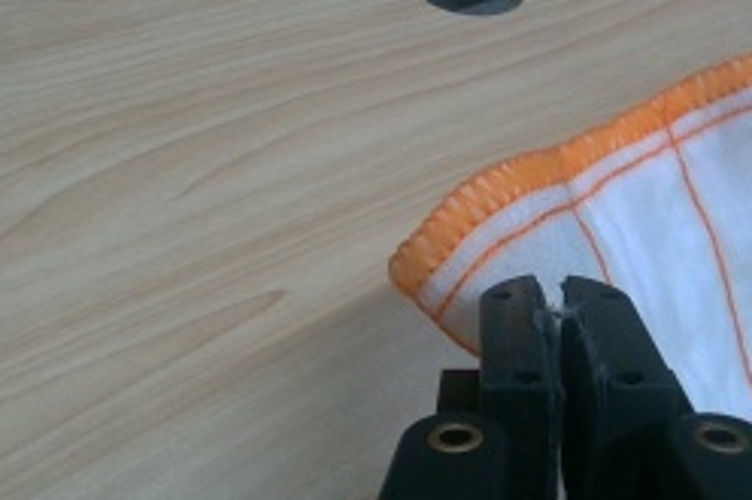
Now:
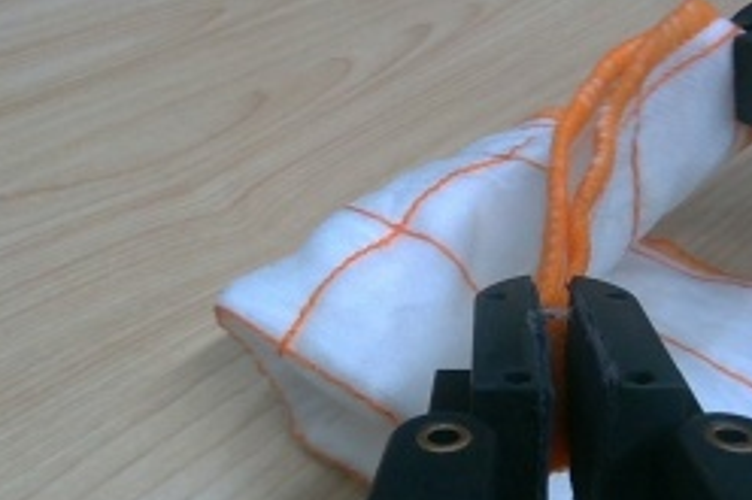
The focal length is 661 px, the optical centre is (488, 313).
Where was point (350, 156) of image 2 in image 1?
hidden
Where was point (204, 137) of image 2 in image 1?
hidden
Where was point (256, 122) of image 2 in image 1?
hidden
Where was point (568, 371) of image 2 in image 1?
on the gripper
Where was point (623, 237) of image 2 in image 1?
moved
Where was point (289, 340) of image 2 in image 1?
moved
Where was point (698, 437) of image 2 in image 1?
on the gripper
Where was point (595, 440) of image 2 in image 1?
on the gripper
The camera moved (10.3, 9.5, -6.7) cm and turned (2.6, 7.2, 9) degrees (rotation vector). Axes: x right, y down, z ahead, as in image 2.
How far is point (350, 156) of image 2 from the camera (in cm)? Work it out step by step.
In image 1: hidden, so can't triangulate
Estimated depth ~ 24.4 cm
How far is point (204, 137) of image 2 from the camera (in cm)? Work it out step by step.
In image 1: hidden, so can't triangulate
Estimated depth ~ 23.9 cm
